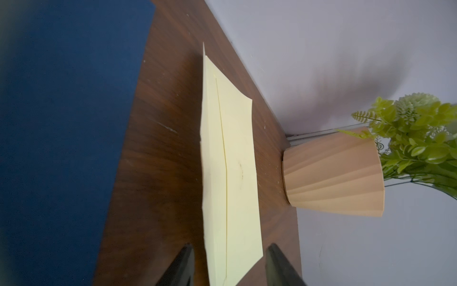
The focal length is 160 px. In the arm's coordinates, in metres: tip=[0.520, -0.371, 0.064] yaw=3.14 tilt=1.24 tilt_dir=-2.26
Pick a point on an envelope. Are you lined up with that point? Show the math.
Envelope: pixel (230, 198)
Spot straight below the gripper: (183, 242)
Offset right in the image ≈ 0.062 m
Offset up in the image ≈ 0.034 m
Image right, in the arm's axes = (cos(yaw), sin(yaw)) = (cos(3.14), sin(3.14)) = (-1.000, 0.002)
Image up, in the arm's axes = (-sin(yaw), cos(yaw)) = (-0.002, -1.000)
Move = offset right * image right + offset up * image up = 0.062 * (-1.000, 0.002) + 0.034 * (-0.002, -1.000) = (-0.062, -0.034) m
Target = tip + move = (0.520, -0.371) + (-0.062, -0.034) = (0.458, -0.405) m
Length of the move = sqrt((-0.062)^2 + (-0.034)^2) = 0.071 m
Lined up (within 0.02 m)? 0.071 >= 0.02, so no
